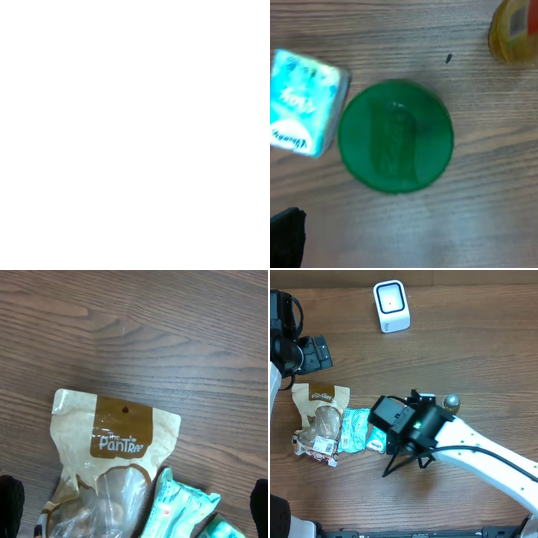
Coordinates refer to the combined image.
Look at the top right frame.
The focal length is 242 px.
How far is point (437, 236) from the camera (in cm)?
24.1
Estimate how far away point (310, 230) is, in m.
0.238
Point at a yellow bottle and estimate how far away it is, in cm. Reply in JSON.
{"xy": [521, 30], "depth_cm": 13.9}
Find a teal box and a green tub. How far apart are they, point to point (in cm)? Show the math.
Teal box: pixel (299, 102), depth ≈ 18.4 cm
Green tub: pixel (396, 137), depth ≈ 13.2 cm
Offset in the image plane ≈ 8.6 cm
Depth offset = 18.4 - 13.2 = 5.2 cm
Distance = √(offset in the image plane² + depth offset²) = √(8.6² + 5.2²) = 10.0 cm
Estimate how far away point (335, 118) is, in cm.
20.4
